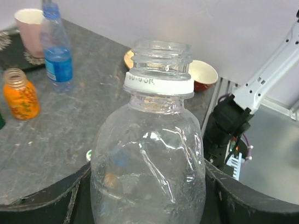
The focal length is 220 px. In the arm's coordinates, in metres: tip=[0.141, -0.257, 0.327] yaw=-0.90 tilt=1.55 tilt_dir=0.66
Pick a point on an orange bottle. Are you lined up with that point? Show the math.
Orange bottle: pixel (21, 94)
Where the gripper would land if it went straight down: (149, 158)
Offset right in the image ≈ -0.235 m
Offset up in the image ≈ 0.269 m
Image right, in the arm's axes = (cos(yaw), sin(yaw)) = (cos(-0.90), sin(-0.90)) = (0.622, -0.783)
Image up, in the arm's axes = (-sin(yaw), cos(yaw)) = (0.783, 0.622)
Move = offset right × image right + offset up × image up = -0.235 × (0.622, -0.783) + 0.269 × (0.783, 0.622) = (0.064, 0.351) m
New position = tip + move = (0.141, -0.257) + (0.064, 0.351) = (0.205, 0.094) m
Distance to move = √(0.064² + 0.351²) = 0.357 m
Lined up (within 0.02 m)? 0.357 ≥ 0.02, so no
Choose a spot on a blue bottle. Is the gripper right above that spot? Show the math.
Blue bottle: pixel (56, 49)
Where the gripper would land if it went straight down: (149, 158)
Offset right in the image ≈ -0.180 m
Offset up in the image ≈ 0.370 m
Image right, in the arm's axes = (cos(yaw), sin(yaw)) = (cos(-0.90), sin(-0.90)) = (0.622, -0.783)
Image up, in the arm's axes = (-sin(yaw), cos(yaw)) = (0.783, 0.622)
Move = offset right × image right + offset up × image up = -0.180 × (0.622, -0.783) + 0.370 × (0.783, 0.622) = (0.178, 0.371) m
New position = tip + move = (0.141, -0.257) + (0.178, 0.371) = (0.319, 0.114) m
Distance to move = √(0.178² + 0.371²) = 0.411 m
Lined up (within 0.02 m)? 0.411 ≥ 0.02, so no
